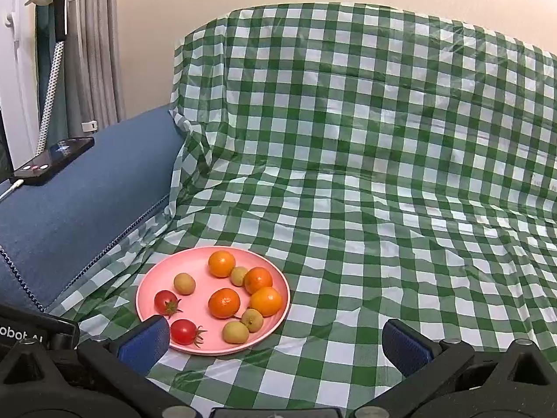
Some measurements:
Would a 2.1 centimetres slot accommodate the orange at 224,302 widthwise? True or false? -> false
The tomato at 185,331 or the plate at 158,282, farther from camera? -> the plate
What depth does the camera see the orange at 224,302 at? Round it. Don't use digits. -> thirty-nine centimetres
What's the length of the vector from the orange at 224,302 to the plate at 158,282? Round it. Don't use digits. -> eleven centimetres
